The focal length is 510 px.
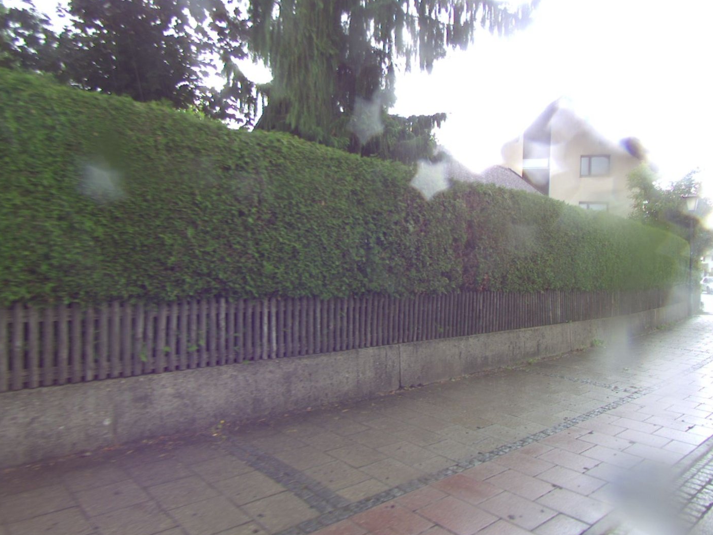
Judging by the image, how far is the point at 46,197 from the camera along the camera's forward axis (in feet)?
10.9

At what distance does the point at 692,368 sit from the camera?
7755mm

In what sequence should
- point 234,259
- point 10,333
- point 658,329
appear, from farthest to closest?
point 658,329 → point 234,259 → point 10,333

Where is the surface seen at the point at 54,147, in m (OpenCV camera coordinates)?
(-2.07, -0.79, 3.37)

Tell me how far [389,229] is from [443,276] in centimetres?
114

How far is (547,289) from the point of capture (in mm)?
8581

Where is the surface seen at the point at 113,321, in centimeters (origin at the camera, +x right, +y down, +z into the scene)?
(-181, 39, 369)

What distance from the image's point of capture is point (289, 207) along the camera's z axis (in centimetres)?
469

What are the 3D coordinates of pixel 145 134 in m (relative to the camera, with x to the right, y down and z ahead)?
(-1.61, -0.98, 3.79)

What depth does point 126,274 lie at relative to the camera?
12.1ft

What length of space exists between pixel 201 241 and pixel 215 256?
174 mm

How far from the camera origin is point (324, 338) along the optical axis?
5.12 meters

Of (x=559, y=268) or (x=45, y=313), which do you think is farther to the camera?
(x=559, y=268)

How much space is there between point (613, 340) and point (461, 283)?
512cm

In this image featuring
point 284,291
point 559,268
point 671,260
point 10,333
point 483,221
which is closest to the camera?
point 10,333

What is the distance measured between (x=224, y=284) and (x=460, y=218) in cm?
340

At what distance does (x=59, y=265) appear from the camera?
11.2 feet

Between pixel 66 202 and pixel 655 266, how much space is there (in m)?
13.8

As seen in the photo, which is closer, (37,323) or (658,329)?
(37,323)

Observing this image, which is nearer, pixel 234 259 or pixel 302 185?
pixel 234 259

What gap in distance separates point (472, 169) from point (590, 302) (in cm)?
485

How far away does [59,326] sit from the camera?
3480mm

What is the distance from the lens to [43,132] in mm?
3306
